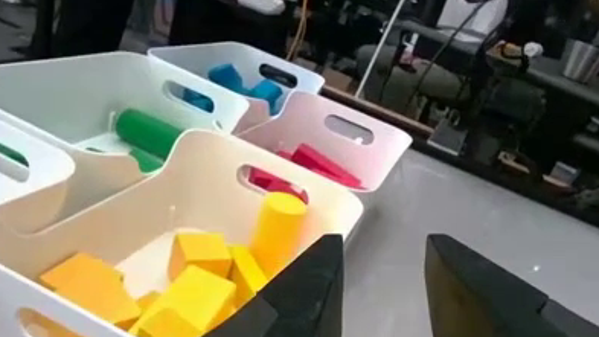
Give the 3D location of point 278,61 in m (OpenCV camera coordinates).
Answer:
(-0.027, -0.139, 0.647)

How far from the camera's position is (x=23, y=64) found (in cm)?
37.4

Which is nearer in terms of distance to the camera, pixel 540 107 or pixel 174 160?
pixel 174 160

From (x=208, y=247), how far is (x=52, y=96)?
0.660ft

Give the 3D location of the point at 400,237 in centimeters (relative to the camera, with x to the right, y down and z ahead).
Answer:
(10.0, 6.8, 48.4)

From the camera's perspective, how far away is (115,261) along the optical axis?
0.323 m

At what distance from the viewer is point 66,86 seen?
1.379ft

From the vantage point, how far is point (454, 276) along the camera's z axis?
0.082 meters

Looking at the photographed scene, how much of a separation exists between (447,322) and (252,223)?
29.4 cm

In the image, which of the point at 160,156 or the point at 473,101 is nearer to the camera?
the point at 160,156

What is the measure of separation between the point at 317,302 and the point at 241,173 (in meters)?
0.300

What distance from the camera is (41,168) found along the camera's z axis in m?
0.282

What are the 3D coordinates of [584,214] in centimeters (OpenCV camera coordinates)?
(40.7, 6.5, 68.1)

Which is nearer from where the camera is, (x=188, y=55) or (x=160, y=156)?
(x=160, y=156)

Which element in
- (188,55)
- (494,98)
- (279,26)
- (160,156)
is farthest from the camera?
(279,26)

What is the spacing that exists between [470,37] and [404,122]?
1.277 feet

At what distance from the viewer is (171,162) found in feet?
1.145

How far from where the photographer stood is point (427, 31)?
3.583 ft

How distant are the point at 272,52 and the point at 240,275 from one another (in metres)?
2.074

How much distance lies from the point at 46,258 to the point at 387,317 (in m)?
0.232

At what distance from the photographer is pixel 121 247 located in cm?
32.6

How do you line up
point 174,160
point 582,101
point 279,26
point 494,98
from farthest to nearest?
point 279,26, point 582,101, point 494,98, point 174,160

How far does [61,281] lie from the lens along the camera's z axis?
25.8 centimetres
